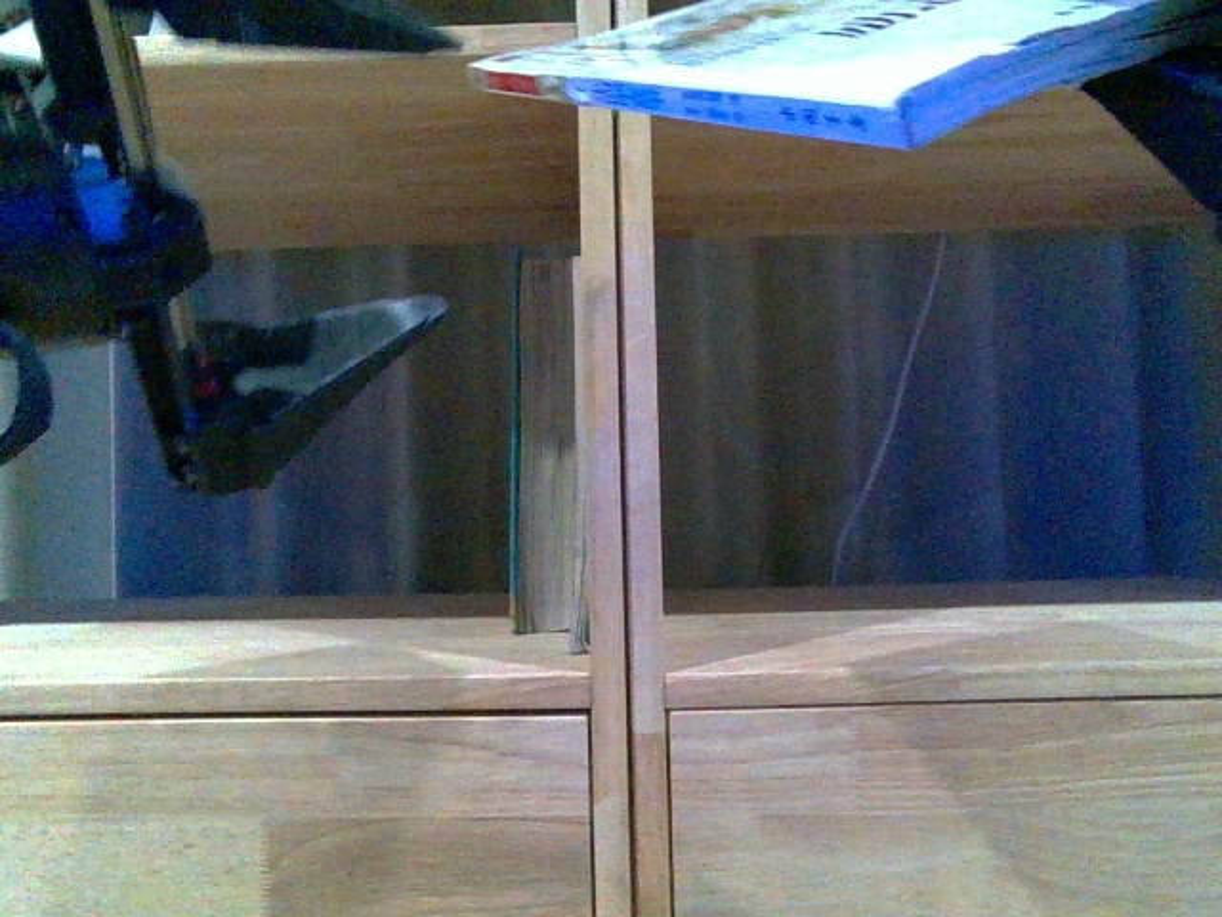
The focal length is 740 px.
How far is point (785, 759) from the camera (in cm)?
38.1
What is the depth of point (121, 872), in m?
0.389
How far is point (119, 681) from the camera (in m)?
0.412
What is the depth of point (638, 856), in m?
0.391
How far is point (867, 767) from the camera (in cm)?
38.4
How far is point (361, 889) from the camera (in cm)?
38.7
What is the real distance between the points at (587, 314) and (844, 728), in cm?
26.0
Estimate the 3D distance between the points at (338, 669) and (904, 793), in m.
0.317
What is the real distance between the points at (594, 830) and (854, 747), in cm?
14.1
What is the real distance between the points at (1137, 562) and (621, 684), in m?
0.729
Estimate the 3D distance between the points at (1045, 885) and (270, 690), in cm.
41.8
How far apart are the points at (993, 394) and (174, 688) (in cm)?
83.2
